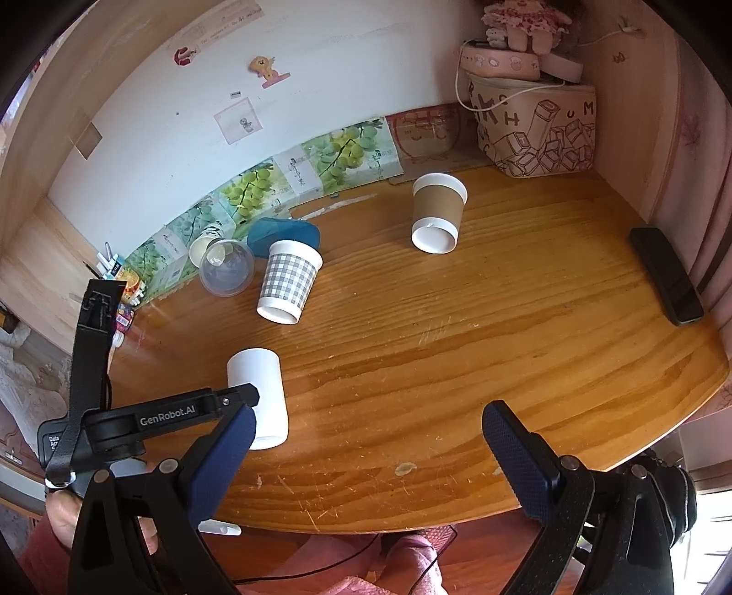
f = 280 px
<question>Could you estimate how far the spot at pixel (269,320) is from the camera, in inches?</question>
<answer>14.1 in</answer>
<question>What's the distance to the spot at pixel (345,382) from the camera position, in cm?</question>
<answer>28.0 cm</answer>
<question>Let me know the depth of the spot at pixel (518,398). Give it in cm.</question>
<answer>21.9 cm</answer>
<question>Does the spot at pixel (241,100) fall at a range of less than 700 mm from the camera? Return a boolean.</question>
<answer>true</answer>
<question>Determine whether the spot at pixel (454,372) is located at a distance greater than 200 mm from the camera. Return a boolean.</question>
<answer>true</answer>
